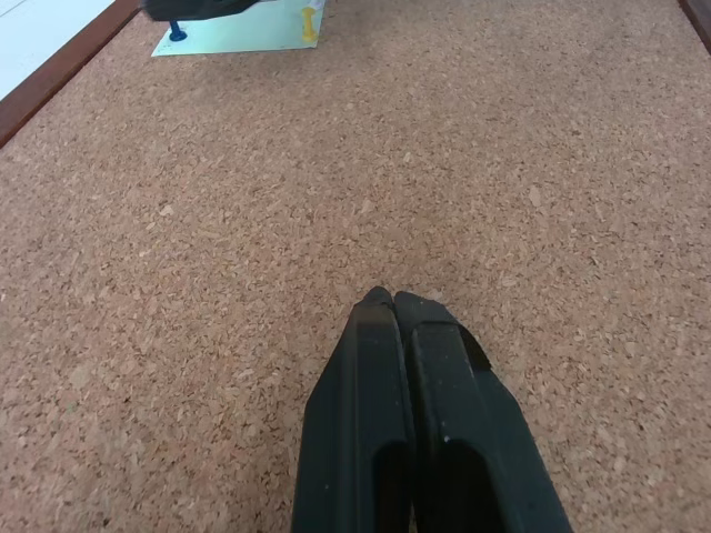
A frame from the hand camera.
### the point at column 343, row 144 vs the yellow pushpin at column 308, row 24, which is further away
yellow pushpin at column 308, row 24

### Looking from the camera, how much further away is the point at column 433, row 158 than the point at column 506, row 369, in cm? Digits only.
4.4

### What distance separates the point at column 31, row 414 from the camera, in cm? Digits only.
9.8

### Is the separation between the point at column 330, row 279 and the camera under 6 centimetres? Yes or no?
No.

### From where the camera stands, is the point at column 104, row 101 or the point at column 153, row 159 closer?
point at column 153, row 159

